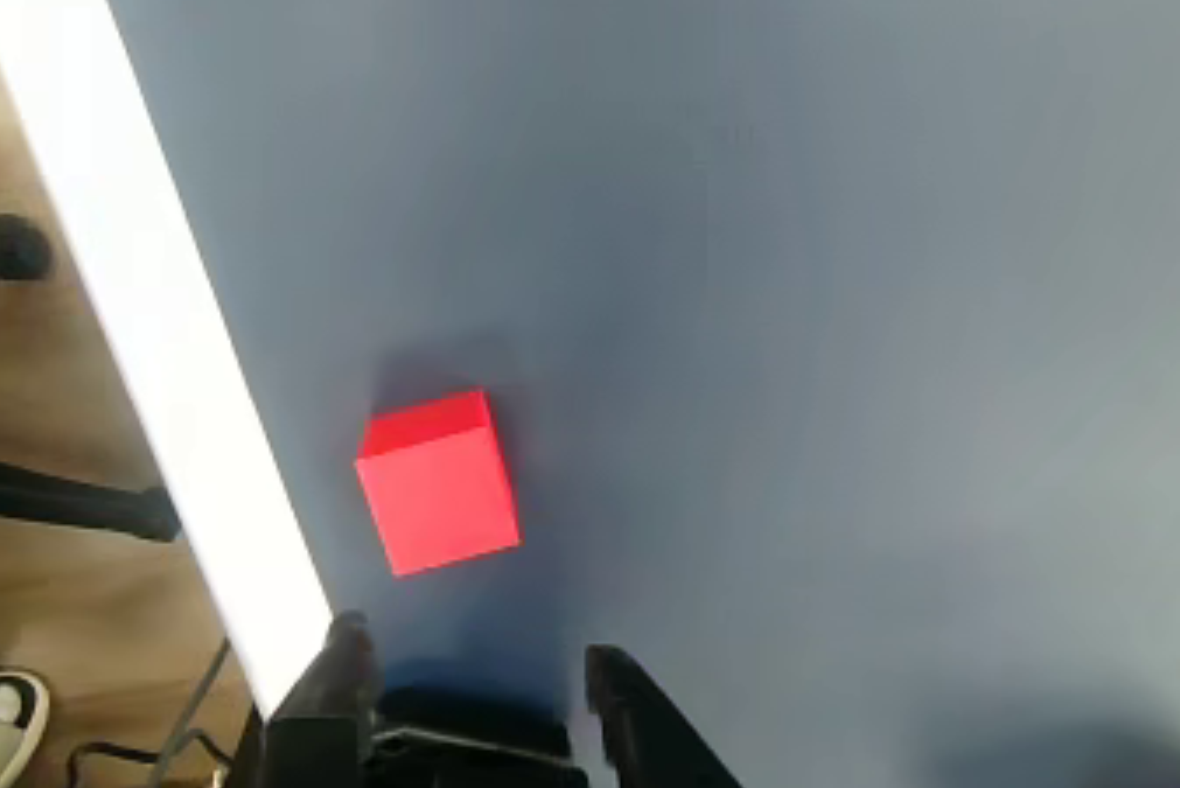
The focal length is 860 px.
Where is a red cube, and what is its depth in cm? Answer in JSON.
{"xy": [439, 481], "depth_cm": 17.8}
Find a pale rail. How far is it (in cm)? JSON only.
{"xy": [134, 281], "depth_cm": 19.1}
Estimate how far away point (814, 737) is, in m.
0.25
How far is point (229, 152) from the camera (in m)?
0.18
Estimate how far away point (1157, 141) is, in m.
0.19
